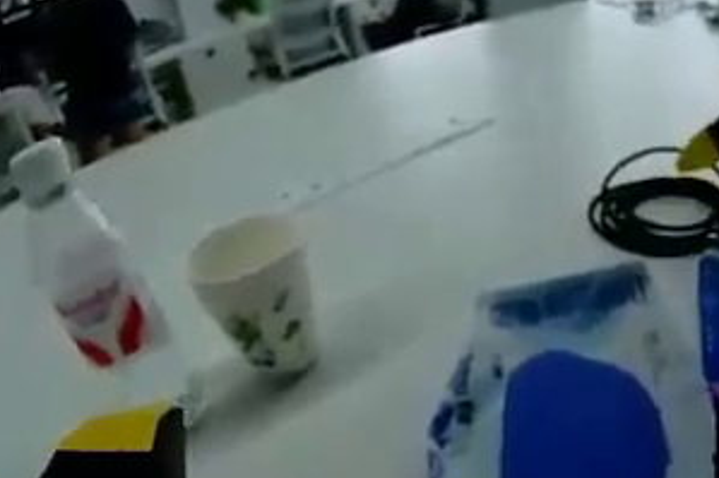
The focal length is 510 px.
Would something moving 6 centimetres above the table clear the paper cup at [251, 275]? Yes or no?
no
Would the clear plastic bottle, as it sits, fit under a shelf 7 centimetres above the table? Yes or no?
no
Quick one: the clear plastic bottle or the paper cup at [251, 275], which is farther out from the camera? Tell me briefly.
The paper cup is deeper.
